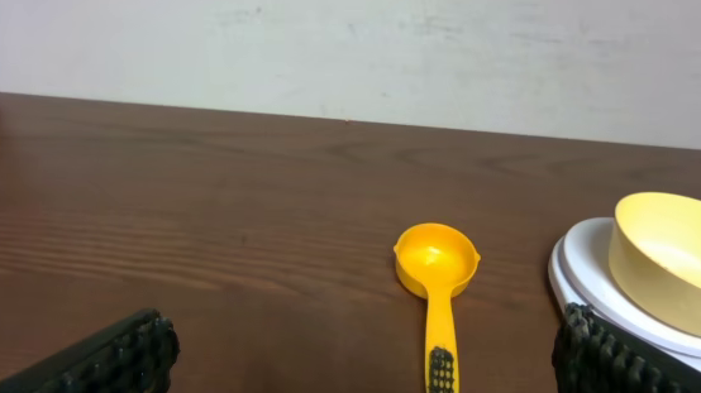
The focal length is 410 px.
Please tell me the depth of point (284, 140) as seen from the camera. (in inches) 21.5 inches
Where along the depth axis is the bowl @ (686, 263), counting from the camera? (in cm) 31.0 centimeters
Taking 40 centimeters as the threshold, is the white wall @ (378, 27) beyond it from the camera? yes
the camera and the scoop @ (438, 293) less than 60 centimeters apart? yes
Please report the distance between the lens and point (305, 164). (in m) 0.496 meters
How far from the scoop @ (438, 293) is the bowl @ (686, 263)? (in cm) 20.2 centimeters
